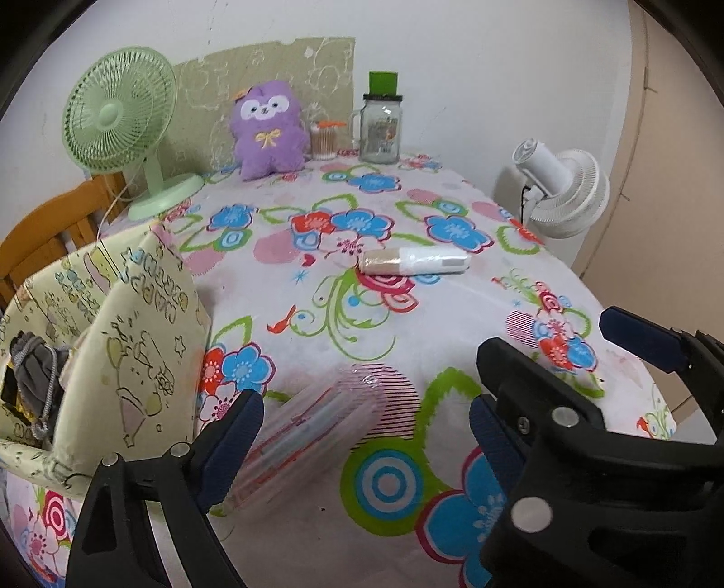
**Let me know the depth of pixel (268, 316).
1) 20.8 cm
2) 29.2 cm**
1

**how far the cotton swab tub located at (325, 140) from the white fan located at (566, 195)
1) 239.0 cm
2) 477.1 cm
3) 60.0 cm
4) 119.7 cm**
3

**Check the photo: how much farther is the white fan located at (566, 195) than the fluffy purple plush located at (267, 131)?
1) 13.9 cm
2) 59.2 cm
3) 36.5 cm
4) 22.5 cm**
1

**Is pixel (339, 349) further back in the scene than the cotton swab tub located at (325, 140)?
1) Yes
2) No**
2

**In this image, which is closer: pixel (559, 505) or pixel (219, 217)?
1) pixel (559, 505)
2) pixel (219, 217)**
1

